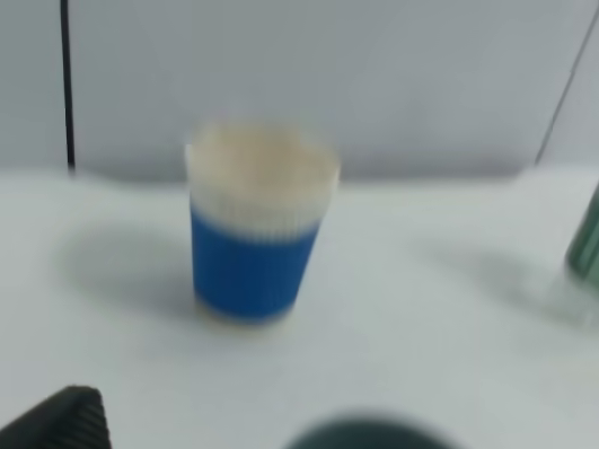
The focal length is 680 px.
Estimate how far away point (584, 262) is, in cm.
46.3
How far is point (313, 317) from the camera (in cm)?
40.7
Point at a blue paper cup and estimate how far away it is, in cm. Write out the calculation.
Location: (254, 281)
Edge pixels: (262, 126), (262, 320)
Apparent span = 320 - 126 = 194 px
Physical span ~ 11.8 cm
Distance from the camera = focal length * physical span / apparent span = 680 * 11.8 / 194 = 41.4 cm
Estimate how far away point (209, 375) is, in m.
0.350
